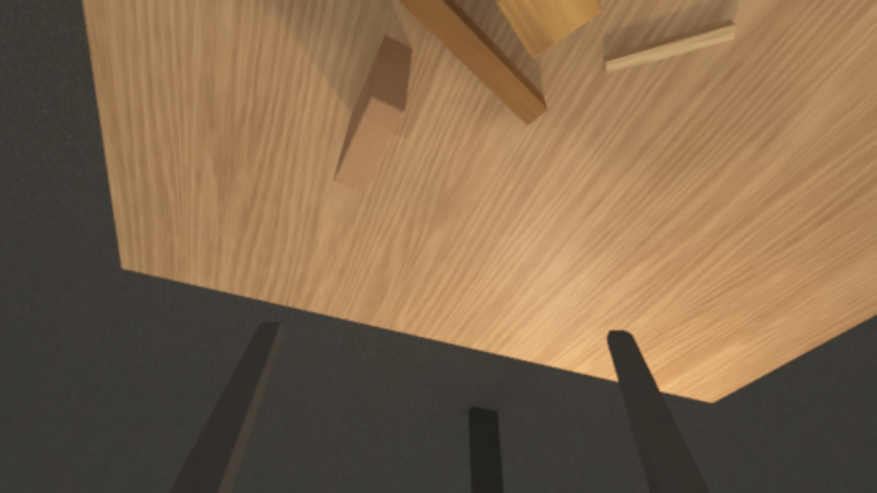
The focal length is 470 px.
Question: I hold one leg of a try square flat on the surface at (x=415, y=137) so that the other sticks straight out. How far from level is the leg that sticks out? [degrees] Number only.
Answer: 90

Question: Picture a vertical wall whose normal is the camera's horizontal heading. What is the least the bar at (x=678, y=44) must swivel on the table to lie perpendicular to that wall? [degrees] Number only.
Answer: 71

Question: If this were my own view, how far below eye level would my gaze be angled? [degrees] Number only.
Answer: 44

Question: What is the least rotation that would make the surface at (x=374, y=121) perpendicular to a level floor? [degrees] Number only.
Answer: 90

